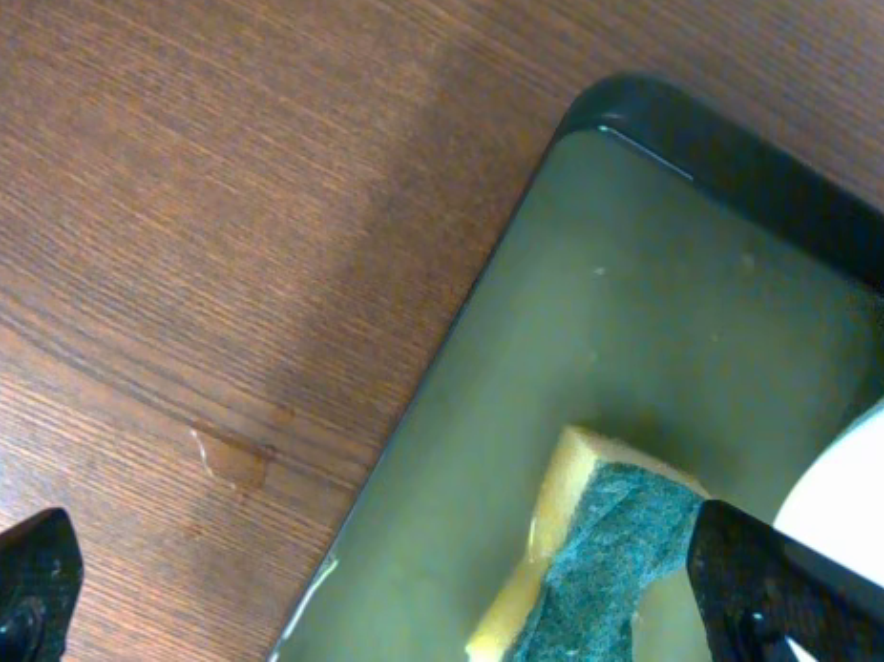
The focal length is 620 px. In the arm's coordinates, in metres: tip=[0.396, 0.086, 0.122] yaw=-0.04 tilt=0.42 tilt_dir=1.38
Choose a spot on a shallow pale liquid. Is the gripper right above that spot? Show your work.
Shallow pale liquid: at (657, 327)
Going straight down, the gripper lands at: (362, 398)
Offset right in the picture ≈ 0.109 m
Offset up in the picture ≈ 0.027 m
Picture right, in the arm's axes = (cos(yaw), sin(yaw)) = (cos(-0.04), sin(-0.04)) = (0.999, -0.040)
Picture up, in the arm's axes = (-sin(yaw), cos(yaw)) = (0.040, 0.999)
Move = offset right × picture right + offset up × picture up = 0.109 × (0.999, -0.040) + 0.027 × (0.040, 0.999) = (0.110, 0.023) m
Goal = tip + move = (0.396, 0.086) + (0.110, 0.023) = (0.506, 0.109) m
Length of the move = √(0.110² + 0.023²) = 0.112 m
Lined up (within 0.02 m)? 0.112 ≥ 0.02, so no
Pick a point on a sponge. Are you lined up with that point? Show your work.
Sponge: at (613, 516)
Going straight down, the gripper lands at: (362, 398)
Offset right in the picture ≈ 0.082 m
Offset up in the picture ≈ -0.035 m
Picture right, in the arm's axes = (cos(yaw), sin(yaw)) = (cos(-0.04), sin(-0.04)) = (0.999, -0.040)
Picture up, in the arm's axes = (-sin(yaw), cos(yaw)) = (0.040, 0.999)
Move = offset right × picture right + offset up × picture up = 0.082 × (0.999, -0.040) + (-0.035) × (0.040, 0.999) = (0.081, -0.038) m
Goal = tip + move = (0.396, 0.086) + (0.081, -0.038) = (0.477, 0.048) m
Length of the move = √(0.081² + (-0.038)²) = 0.089 m
Lined up (within 0.02 m)? 0.089 ≥ 0.02, so no
